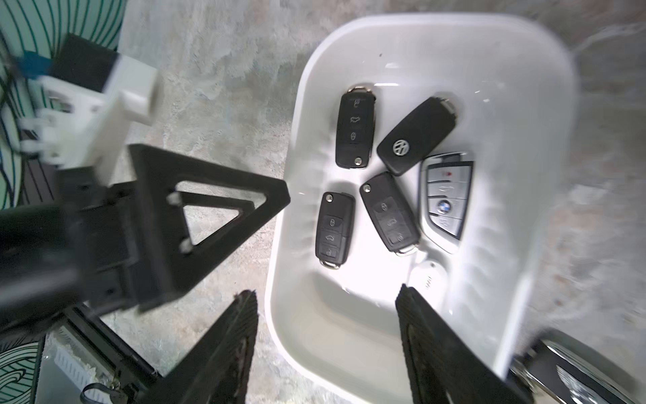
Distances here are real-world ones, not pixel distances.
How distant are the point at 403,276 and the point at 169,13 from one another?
417mm

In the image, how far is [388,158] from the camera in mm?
194

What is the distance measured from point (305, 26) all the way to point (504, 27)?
18.3 centimetres

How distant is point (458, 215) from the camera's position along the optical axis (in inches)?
7.06

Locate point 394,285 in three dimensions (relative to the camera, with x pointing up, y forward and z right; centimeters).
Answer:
(-7.1, 20.3, 6.1)

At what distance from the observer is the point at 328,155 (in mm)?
224

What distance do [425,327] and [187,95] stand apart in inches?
13.35

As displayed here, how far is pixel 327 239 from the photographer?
0.684 feet

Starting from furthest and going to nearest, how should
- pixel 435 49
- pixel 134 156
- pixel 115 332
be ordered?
pixel 115 332, pixel 435 49, pixel 134 156

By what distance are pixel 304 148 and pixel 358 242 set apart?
94mm

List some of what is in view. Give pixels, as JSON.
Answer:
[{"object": "storage box", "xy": [506, 280]}]

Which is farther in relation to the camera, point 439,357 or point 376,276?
point 376,276

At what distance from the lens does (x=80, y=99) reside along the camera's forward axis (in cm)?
12.8

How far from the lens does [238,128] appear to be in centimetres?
26.3

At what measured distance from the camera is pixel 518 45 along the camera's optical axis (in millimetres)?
141

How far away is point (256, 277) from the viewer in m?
0.248

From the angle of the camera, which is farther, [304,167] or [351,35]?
[304,167]

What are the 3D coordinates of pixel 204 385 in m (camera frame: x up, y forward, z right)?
(-0.051, 0.068, -0.036)
